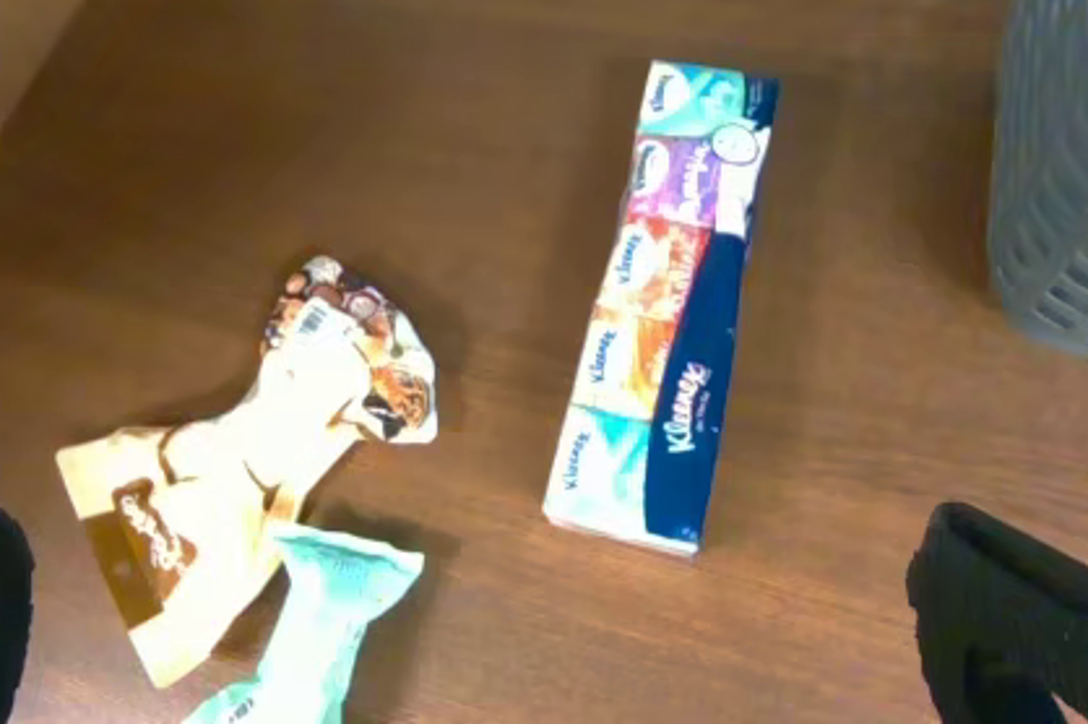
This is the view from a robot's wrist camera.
With the long tissue pack as the fixed target, is the teal packet moved down or up in the image?
=> Up
Is the long tissue pack too wide for a parallel gripper with a 100 millimeters stroke? Reply YES or NO.
=> NO
Right or left? Which way must the teal packet be moved for it to appear horizontally centred in the photo?
=> Right
To end up at the teal packet, should the long tissue pack be nudged left or right?
=> Left
